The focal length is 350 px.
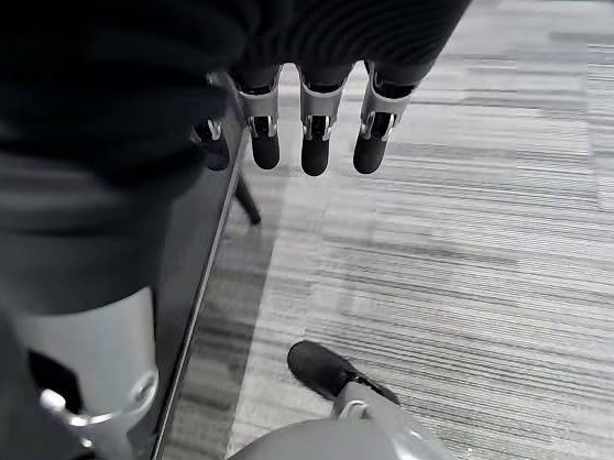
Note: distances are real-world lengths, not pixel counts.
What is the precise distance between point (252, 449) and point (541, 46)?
94.3cm

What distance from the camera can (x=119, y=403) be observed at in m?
0.085

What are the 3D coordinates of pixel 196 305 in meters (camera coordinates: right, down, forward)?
(-0.127, 0.087, 0.388)

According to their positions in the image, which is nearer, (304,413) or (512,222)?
(304,413)

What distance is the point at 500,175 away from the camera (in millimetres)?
668

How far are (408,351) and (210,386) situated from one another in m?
0.338

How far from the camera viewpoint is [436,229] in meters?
0.640

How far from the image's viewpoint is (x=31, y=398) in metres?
0.195

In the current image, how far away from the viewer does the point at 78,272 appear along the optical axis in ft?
0.193

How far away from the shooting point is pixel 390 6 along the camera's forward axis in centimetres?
6.8

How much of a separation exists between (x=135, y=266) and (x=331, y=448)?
114 mm

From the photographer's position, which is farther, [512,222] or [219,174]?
[512,222]

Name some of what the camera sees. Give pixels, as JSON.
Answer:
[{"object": "grey plank floor", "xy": [483, 241]}]

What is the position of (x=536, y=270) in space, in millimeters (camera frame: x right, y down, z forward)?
(377, 68, 594)

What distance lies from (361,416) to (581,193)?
0.614m

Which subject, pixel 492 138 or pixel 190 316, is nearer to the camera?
pixel 190 316

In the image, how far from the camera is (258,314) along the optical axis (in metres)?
0.615

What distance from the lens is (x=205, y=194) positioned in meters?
0.374
